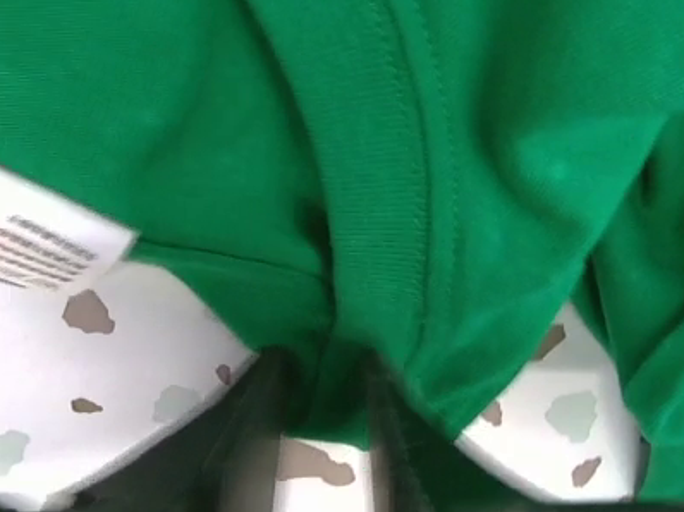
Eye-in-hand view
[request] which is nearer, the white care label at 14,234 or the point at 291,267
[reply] The white care label at 14,234
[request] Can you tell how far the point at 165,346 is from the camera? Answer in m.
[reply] 0.143m
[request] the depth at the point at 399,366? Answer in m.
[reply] 0.135m
